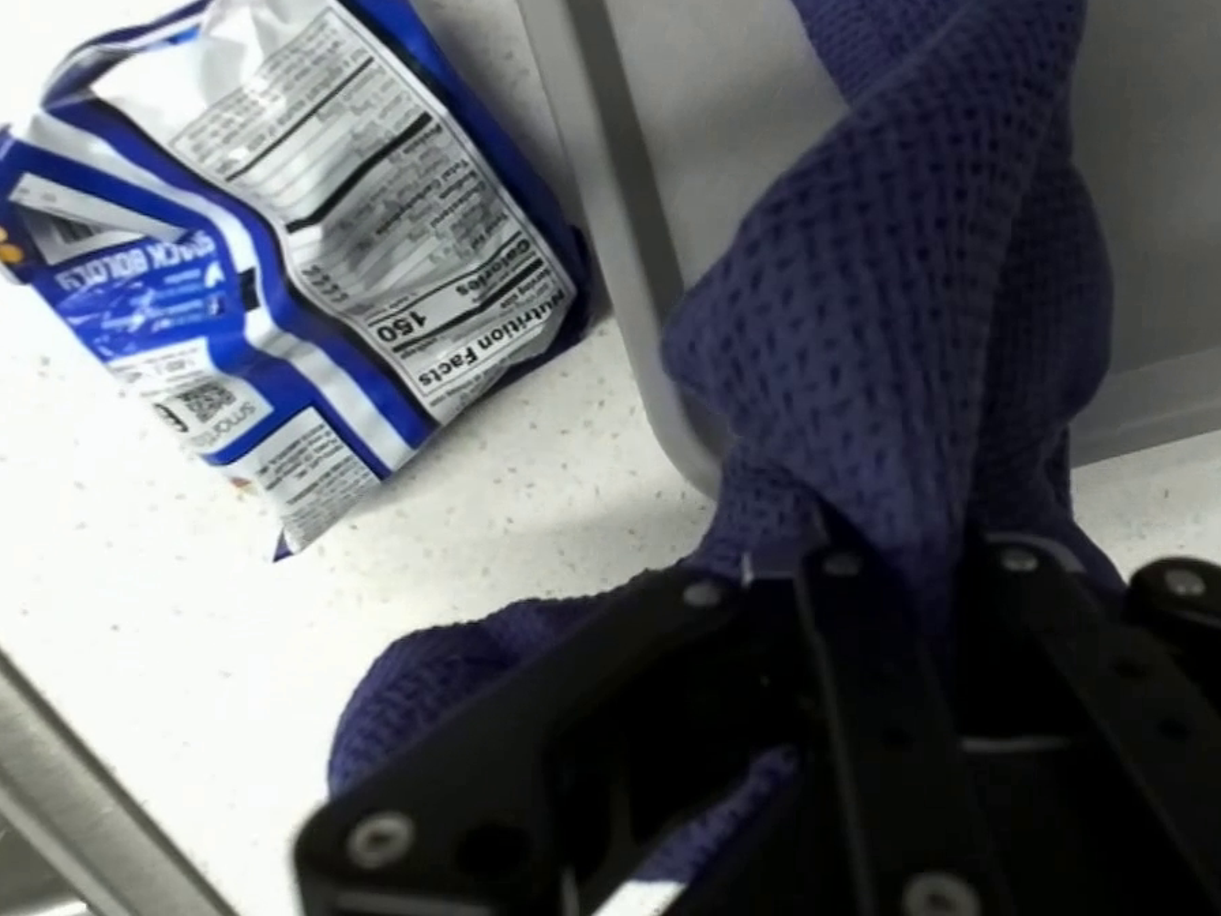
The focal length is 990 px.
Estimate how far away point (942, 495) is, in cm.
13.0
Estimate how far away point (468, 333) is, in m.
0.26
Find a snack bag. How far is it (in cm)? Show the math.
Location: (316, 209)
Endpoints: (121, 28), (439, 430)
Size in pixels = sqrt((439 - 121)^2 + (430 - 28)^2) = 513 px
Actual size ≈ 11.5 cm
Distance from the camera = focal length * actual size / size in pixels = 990 * 11.5 / 513 = 22.2 cm
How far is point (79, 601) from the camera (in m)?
0.32
